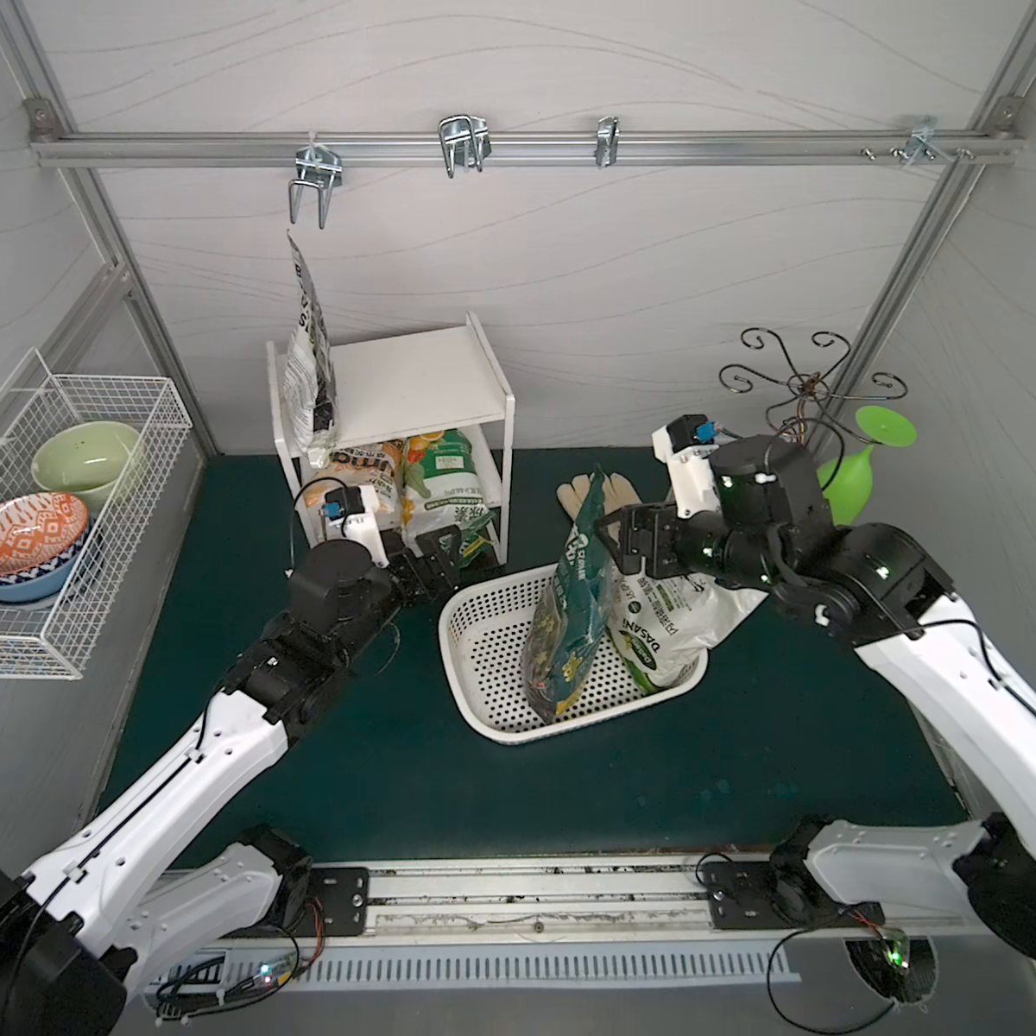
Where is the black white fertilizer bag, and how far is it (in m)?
(311, 407), 0.690 m
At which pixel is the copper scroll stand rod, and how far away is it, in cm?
(768, 366), 90.5 cm
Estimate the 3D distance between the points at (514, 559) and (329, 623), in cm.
54.6
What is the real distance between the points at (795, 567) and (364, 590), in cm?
34.6
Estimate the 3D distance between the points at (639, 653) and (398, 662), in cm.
38.0
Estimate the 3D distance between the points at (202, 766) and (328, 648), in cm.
13.1
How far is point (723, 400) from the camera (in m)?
1.179
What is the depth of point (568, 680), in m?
0.801
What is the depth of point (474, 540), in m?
1.052
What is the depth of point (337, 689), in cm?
55.0
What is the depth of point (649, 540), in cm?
56.5
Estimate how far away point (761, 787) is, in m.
0.835
